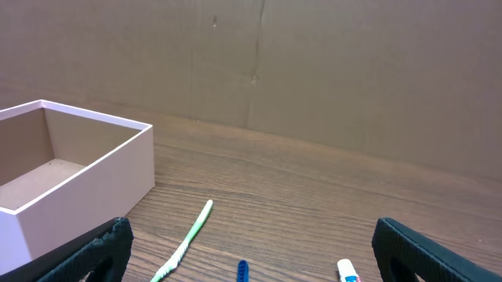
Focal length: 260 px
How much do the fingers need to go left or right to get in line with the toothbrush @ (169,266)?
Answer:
8.4 centimetres to the left.
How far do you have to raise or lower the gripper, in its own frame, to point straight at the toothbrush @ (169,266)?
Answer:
16.3 centimetres down.
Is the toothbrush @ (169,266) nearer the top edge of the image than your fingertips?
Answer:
No.
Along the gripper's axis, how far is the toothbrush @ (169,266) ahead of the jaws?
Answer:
About 11.6 centimetres.
